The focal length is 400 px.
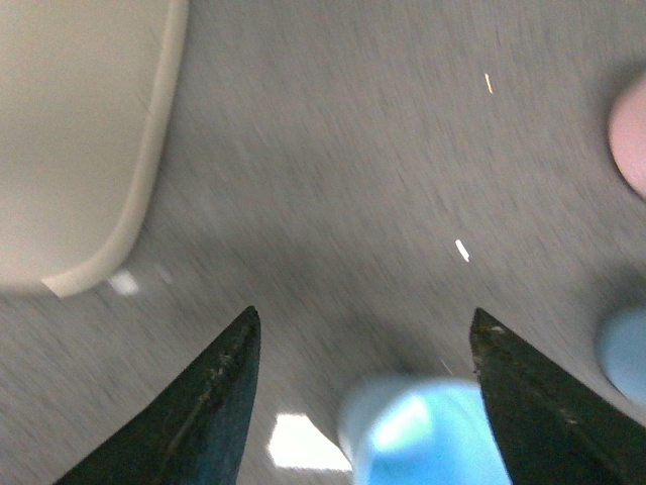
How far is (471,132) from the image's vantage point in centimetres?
29.4

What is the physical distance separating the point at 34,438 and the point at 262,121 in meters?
0.221

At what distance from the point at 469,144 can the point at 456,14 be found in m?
0.120

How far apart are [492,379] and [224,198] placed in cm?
20.0

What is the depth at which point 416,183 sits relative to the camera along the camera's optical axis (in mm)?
276

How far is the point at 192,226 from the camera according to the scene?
0.242 meters

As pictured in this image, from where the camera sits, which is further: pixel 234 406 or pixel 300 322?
pixel 300 322

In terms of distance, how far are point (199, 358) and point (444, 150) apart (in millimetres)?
252

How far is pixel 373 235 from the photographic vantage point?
261mm

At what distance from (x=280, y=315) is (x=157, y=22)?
0.619 feet

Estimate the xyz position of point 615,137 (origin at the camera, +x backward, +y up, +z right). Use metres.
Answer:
(-0.293, 0.081, 0.215)

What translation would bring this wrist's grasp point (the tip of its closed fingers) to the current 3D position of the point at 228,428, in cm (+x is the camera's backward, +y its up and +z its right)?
(2.8, -1.5, -2.8)

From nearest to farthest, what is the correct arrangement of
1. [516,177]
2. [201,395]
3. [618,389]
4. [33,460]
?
[201,395]
[33,460]
[618,389]
[516,177]

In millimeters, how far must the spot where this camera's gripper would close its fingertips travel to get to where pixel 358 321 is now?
145

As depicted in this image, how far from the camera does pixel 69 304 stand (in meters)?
0.221

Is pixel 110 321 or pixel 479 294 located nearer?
pixel 110 321

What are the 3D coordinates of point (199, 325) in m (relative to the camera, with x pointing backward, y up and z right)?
(-0.229, -0.044, -0.070)

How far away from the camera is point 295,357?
0.233 metres

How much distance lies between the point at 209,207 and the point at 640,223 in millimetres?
304

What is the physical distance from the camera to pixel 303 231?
25.5cm

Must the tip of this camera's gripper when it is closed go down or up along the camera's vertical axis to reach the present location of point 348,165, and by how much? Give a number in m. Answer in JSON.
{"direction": "up", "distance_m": 0.074}

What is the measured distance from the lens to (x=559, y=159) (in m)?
0.299

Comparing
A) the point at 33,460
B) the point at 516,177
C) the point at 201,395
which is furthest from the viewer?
the point at 516,177

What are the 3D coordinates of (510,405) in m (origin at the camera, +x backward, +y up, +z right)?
(-0.080, -0.031, 0.037)

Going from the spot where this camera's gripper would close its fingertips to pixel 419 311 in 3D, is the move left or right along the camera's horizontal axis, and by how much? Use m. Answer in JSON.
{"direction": "right", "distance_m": 0.050}

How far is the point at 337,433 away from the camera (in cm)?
22.5

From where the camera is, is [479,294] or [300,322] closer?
[300,322]
